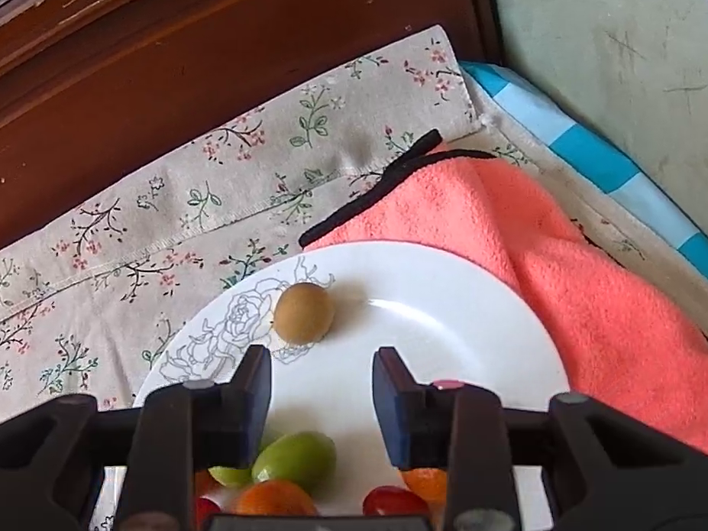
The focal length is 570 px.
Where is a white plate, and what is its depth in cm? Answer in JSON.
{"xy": [439, 316], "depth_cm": 24.1}
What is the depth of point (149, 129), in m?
0.372
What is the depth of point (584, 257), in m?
0.229
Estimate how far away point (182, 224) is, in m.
0.370
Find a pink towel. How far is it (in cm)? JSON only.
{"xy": [592, 293], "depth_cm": 21.5}
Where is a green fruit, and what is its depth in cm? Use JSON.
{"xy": [295, 458], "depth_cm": 20.4}
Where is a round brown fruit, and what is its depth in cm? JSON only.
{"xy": [303, 314], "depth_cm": 25.2}
